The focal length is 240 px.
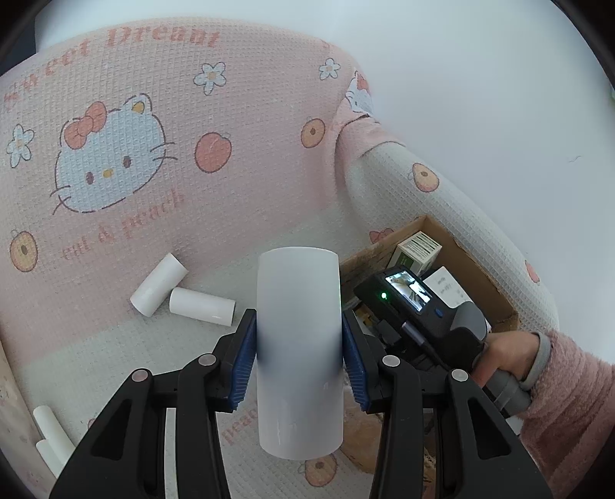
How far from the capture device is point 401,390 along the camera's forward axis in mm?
64

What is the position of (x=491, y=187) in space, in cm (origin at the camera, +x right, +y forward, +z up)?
(37.4, 35.0, 13.8)

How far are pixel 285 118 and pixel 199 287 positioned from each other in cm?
33.7

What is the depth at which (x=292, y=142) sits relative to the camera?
413 mm

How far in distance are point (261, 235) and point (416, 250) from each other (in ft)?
0.94

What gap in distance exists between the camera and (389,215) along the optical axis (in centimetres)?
41.7

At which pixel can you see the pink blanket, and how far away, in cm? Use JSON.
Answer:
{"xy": [231, 115], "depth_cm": 31.7}

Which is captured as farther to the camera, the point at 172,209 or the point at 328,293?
the point at 172,209

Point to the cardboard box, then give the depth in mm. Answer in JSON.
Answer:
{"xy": [477, 284], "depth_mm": 308}

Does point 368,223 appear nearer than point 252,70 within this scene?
No

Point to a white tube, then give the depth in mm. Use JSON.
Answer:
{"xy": [299, 338], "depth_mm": 99}

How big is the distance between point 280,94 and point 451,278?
424mm

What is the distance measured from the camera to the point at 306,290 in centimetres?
10.5

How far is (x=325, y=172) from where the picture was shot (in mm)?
472

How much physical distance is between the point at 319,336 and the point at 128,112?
1.156 feet

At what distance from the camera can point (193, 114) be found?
27.6 centimetres

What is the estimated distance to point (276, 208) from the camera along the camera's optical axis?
45.5 centimetres

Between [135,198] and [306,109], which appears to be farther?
[306,109]

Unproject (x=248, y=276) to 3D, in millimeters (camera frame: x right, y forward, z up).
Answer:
(-100, 413, -35)

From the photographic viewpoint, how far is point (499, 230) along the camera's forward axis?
0.972 ft
